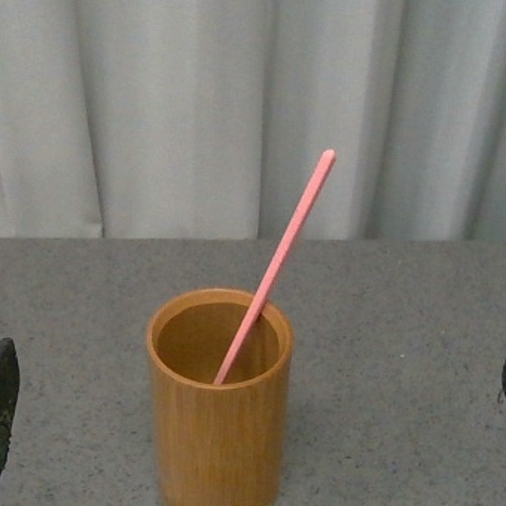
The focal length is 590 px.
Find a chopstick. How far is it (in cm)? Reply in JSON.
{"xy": [282, 250], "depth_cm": 33.4}
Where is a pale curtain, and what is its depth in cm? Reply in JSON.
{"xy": [23, 36], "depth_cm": 51.9}
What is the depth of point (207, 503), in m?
0.341
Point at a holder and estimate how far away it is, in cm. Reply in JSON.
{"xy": [218, 454], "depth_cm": 31.7}
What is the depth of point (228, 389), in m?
0.294
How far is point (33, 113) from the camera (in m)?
0.561
